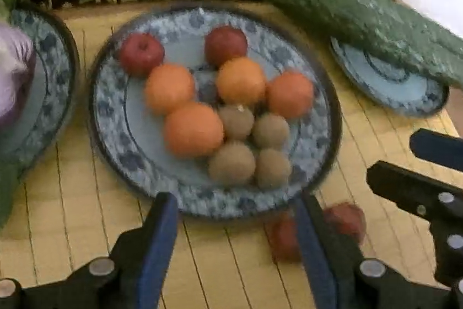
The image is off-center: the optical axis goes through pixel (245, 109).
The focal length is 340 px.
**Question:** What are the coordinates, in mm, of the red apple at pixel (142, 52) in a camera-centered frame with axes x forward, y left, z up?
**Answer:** (209, 58, 41)

